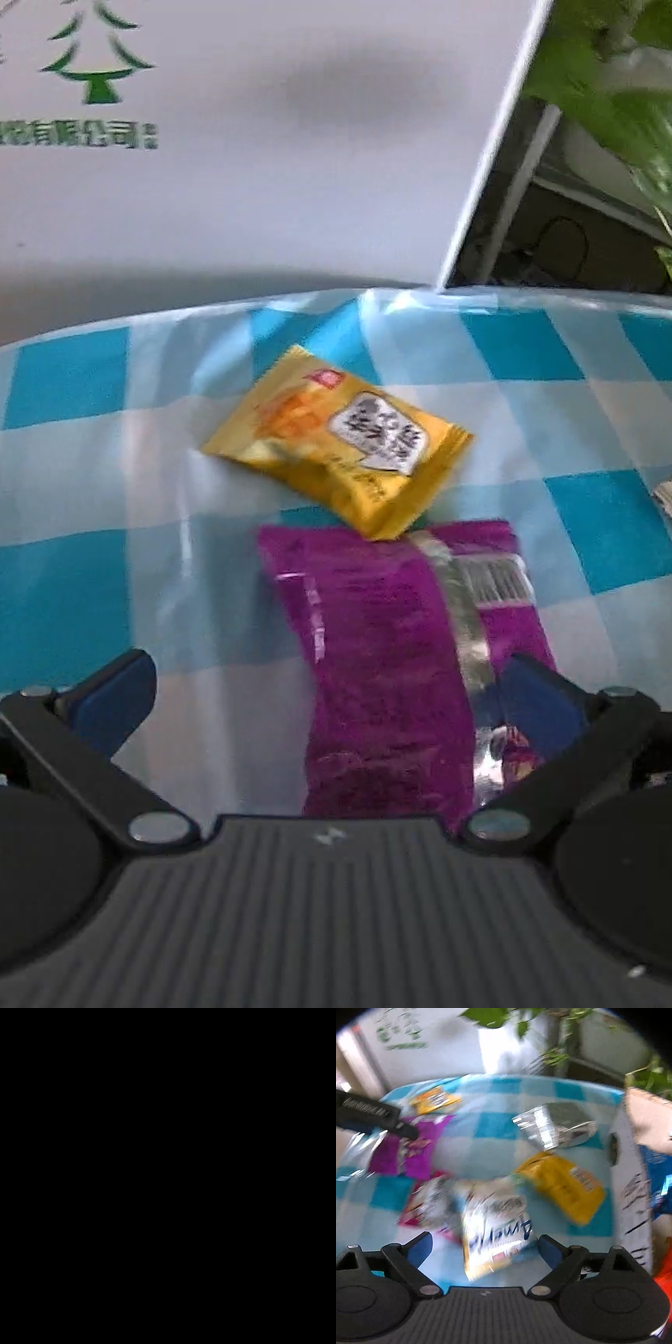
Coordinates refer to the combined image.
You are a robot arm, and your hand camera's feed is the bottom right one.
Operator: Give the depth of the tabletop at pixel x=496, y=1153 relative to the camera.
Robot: Roughly 219mm
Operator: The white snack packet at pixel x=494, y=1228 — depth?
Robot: Roughly 127mm
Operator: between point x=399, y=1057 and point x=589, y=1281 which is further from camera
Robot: Point x=399, y=1057
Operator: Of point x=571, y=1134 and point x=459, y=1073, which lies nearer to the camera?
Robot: Point x=571, y=1134
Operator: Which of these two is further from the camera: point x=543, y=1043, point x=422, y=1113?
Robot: Point x=543, y=1043
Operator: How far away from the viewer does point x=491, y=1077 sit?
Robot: Roughly 323mm
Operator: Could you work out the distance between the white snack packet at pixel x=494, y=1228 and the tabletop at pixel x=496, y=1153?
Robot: Roughly 111mm
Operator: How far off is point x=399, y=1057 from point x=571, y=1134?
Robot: Roughly 505mm
